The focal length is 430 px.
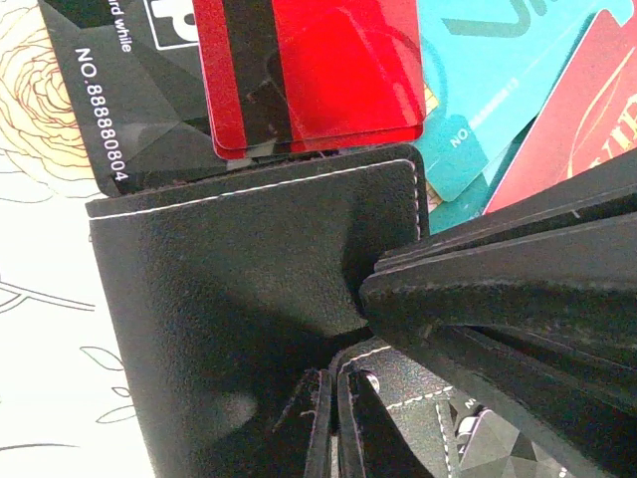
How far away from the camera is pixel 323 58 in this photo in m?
0.10

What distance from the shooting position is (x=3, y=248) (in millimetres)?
89

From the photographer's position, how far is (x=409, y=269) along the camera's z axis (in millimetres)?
83

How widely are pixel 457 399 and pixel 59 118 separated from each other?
13.1 centimetres

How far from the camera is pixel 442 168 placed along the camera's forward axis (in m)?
0.12

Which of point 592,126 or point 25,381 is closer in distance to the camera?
point 25,381

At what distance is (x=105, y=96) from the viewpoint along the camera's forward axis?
89 millimetres

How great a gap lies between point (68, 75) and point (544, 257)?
0.306ft

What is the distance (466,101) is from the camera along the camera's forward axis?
0.12m

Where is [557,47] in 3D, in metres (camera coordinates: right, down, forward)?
(0.070, -0.056, 0.123)

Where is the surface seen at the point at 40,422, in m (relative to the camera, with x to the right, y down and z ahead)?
(-0.062, 0.041, 0.096)

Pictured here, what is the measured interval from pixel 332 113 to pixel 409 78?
0.075 ft

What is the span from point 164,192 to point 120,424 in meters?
0.06

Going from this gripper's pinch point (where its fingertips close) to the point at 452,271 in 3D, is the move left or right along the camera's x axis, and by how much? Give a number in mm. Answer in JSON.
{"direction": "right", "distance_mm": 19}

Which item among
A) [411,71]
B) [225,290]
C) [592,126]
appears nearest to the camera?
[225,290]

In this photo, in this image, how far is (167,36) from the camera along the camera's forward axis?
9.1 centimetres

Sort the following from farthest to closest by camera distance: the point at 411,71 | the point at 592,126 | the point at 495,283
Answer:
the point at 592,126 > the point at 411,71 > the point at 495,283

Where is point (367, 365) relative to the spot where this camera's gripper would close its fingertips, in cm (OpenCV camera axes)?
(0.7, -0.5, 0.3)

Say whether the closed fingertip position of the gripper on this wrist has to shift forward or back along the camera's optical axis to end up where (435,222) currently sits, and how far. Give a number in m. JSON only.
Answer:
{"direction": "forward", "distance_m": 0.025}

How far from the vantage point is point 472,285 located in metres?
0.07

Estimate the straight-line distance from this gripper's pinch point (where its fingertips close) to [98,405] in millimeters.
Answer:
55

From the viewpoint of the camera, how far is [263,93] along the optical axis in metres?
0.10

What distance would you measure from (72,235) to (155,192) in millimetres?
27

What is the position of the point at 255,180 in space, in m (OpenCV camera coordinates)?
(-0.012, -0.012, 0.086)

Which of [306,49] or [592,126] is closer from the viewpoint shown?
[306,49]

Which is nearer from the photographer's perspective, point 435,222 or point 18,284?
point 18,284
